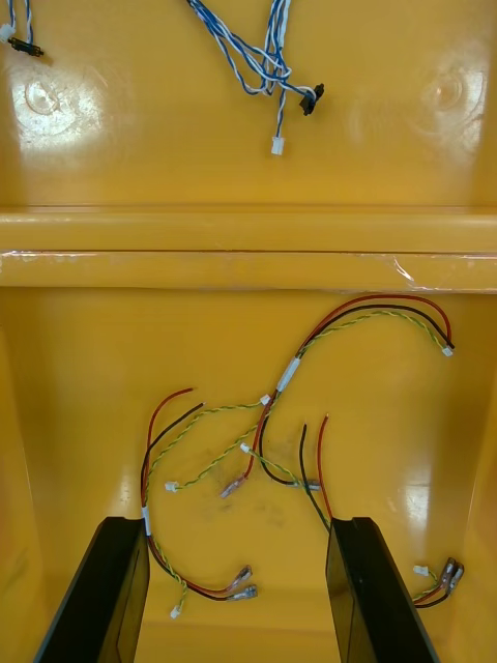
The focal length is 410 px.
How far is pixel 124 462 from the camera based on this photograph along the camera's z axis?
271 mm

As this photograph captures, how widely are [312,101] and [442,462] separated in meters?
0.227

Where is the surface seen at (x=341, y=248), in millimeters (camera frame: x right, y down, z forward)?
(41, -34, 165)

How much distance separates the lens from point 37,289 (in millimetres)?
244

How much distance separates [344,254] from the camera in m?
0.166

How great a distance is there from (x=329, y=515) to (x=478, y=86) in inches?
10.36

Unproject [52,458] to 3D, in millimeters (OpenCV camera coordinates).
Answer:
(-126, 86, 274)

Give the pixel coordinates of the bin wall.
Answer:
(250, 250)

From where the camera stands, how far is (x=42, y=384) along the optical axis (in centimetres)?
26.0

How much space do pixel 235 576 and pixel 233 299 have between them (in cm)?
20.2

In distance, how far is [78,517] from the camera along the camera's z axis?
0.286m

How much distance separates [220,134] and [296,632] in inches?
13.58

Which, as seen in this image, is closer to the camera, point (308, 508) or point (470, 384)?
point (470, 384)

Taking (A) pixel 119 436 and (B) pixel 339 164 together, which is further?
(A) pixel 119 436

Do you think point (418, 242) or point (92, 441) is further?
point (92, 441)

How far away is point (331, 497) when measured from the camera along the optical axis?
27.0 cm

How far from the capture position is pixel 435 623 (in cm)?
29.4

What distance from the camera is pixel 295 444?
0.855 feet
